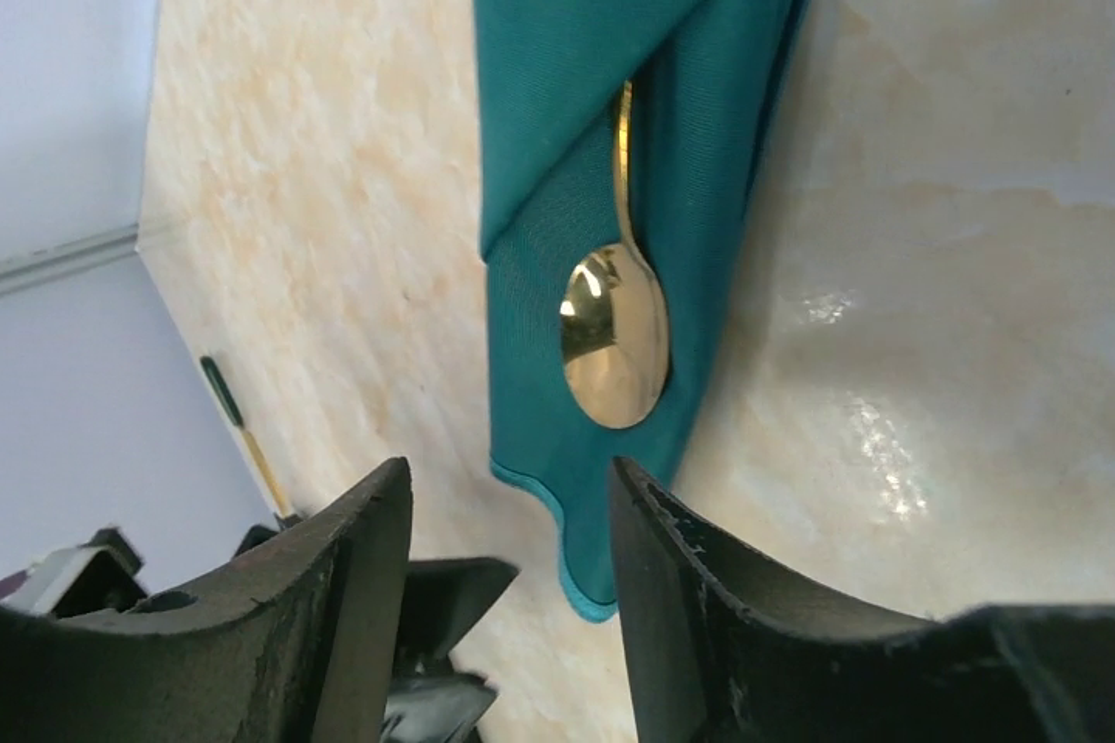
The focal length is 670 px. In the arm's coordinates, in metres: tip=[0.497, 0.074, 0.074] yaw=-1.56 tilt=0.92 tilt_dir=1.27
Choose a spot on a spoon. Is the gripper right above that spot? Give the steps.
Spoon: at (615, 308)
Going straight down, the gripper lands at: (617, 408)
Error right in the picture ≈ -0.006 m
Error up in the picture ≈ 0.025 m
Picture right, in the arm's axes = (cos(yaw), sin(yaw)) = (cos(-1.56), sin(-1.56)) = (0.011, -1.000)
Picture up, in the arm's axes = (-sin(yaw), cos(yaw)) = (1.000, 0.011)
Move = error right · picture right + error up · picture up = -0.006 · (0.011, -1.000) + 0.025 · (1.000, 0.011) = (0.025, 0.006) m
Target = tip + move = (0.497, 0.074) + (0.025, 0.006) = (0.522, 0.080) m
Length of the move = √(0.025² + 0.006²) = 0.026 m
Lined up (within 0.02 m)? 0.026 ≥ 0.02, so no
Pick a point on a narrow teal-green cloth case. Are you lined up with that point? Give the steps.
Narrow teal-green cloth case: at (702, 50)
Going straight down, the gripper lands at: (617, 408)
Error right in the picture ≈ 0.009 m
Error up in the picture ≈ 0.083 m
Picture right, in the arm's axes = (cos(yaw), sin(yaw)) = (cos(-1.56), sin(-1.56)) = (0.011, -1.000)
Picture up, in the arm's axes = (-sin(yaw), cos(yaw)) = (1.000, 0.011)
Move = error right · picture right + error up · picture up = 0.009 · (0.011, -1.000) + 0.083 · (1.000, 0.011) = (0.083, -0.008) m
Target = tip + move = (0.497, 0.074) + (0.083, -0.008) = (0.580, 0.066) m
Length of the move = √(0.083² + (-0.008)²) = 0.083 m
Lined up (within 0.02 m)? 0.083 ≥ 0.02, so no
